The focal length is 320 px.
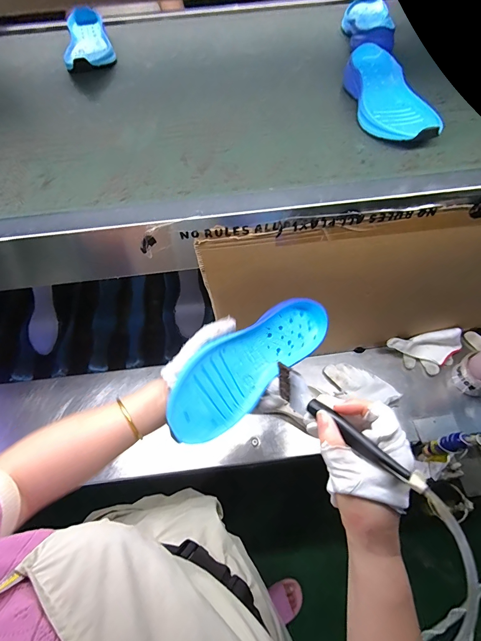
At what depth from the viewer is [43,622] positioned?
0.628 ft

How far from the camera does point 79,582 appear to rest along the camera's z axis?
0.703 feet

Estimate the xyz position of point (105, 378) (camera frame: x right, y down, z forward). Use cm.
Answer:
(-31.5, 13.5, 74.9)

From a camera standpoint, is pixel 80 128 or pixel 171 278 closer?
pixel 80 128

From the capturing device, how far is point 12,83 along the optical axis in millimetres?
674

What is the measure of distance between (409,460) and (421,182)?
35.5cm

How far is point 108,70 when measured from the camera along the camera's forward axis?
66.5 cm

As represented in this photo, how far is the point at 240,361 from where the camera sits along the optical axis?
41.1 cm

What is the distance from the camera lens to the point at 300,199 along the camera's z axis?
16.53 inches

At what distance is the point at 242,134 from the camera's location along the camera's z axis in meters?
0.522

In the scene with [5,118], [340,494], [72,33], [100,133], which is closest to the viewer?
[340,494]

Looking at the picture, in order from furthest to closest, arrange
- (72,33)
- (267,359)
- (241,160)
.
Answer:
(72,33) → (241,160) → (267,359)

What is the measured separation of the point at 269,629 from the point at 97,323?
773mm

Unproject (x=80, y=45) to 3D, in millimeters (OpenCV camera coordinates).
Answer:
(-348, -598, 698)

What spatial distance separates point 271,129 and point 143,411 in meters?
0.476

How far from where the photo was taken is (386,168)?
45.6 centimetres

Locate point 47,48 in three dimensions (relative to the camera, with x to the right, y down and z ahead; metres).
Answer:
(-0.464, -0.654, 0.771)

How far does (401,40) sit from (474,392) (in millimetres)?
775

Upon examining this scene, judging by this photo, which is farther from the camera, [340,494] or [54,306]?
[54,306]

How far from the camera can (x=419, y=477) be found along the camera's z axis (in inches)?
10.04

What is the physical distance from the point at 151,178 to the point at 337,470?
43.5 centimetres

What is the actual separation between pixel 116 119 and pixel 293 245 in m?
0.393
